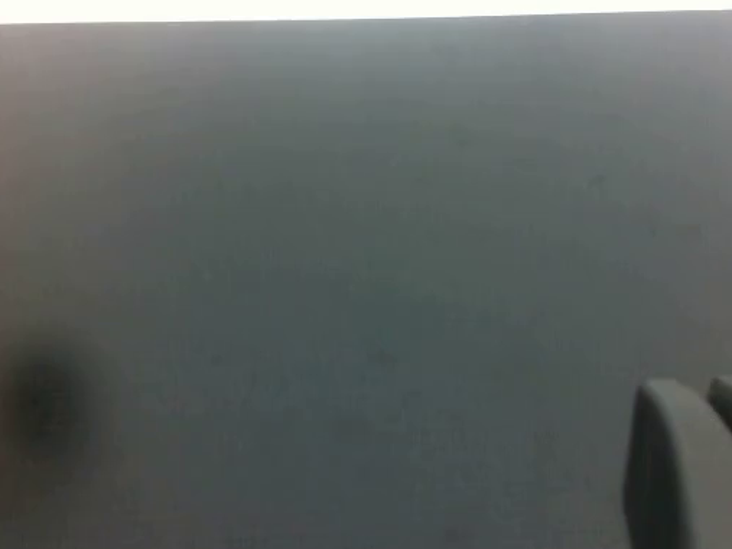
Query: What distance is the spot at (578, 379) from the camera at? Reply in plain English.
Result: Somewhere near 335 mm.
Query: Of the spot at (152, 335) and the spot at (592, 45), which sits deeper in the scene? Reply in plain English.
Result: The spot at (592, 45), by depth.
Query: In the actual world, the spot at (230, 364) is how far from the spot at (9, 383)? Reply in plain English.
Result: That's roughly 83 mm.
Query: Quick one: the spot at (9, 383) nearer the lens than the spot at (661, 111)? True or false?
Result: True.
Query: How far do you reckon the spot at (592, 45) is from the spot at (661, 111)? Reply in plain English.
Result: It's about 90 mm.
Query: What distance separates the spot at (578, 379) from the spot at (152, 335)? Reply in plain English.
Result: My estimate is 170 mm.
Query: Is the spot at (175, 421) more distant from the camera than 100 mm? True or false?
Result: True.
